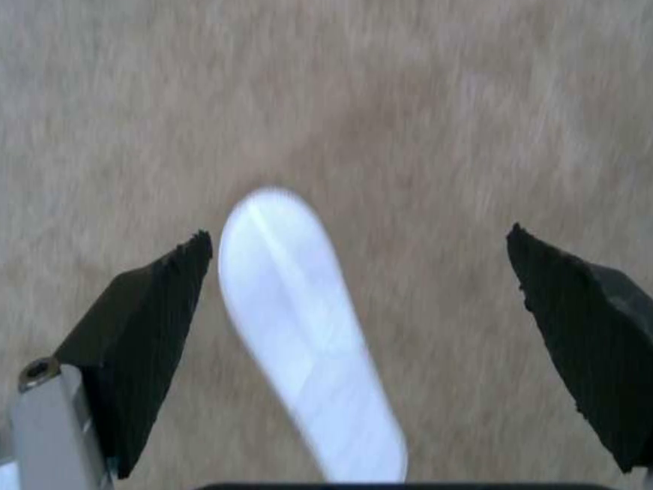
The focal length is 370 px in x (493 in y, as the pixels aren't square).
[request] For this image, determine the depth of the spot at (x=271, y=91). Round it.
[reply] 34 centimeters
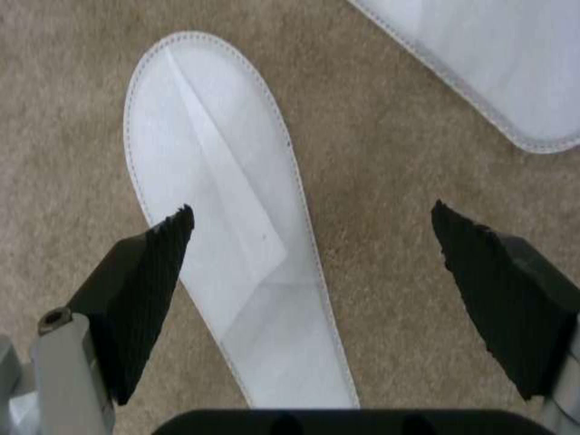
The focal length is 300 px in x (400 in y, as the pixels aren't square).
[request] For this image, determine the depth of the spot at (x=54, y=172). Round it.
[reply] 22 centimeters
